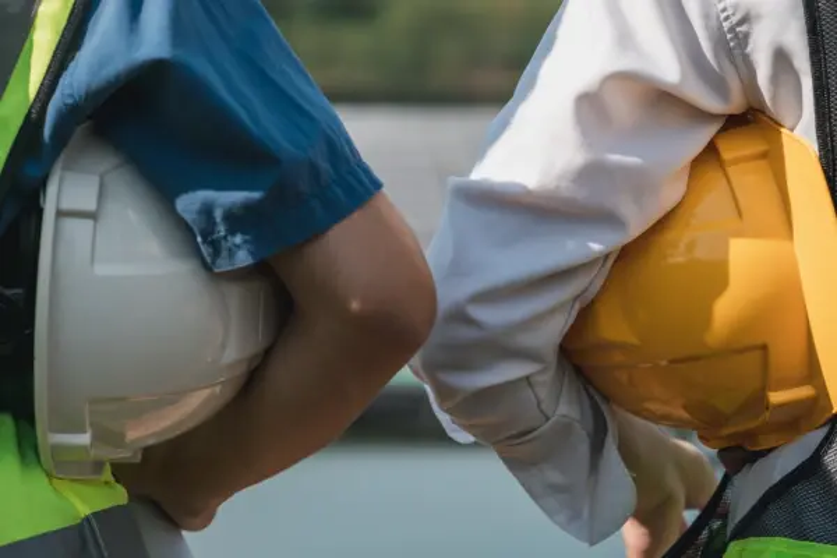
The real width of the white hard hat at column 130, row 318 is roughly 0.23 m.
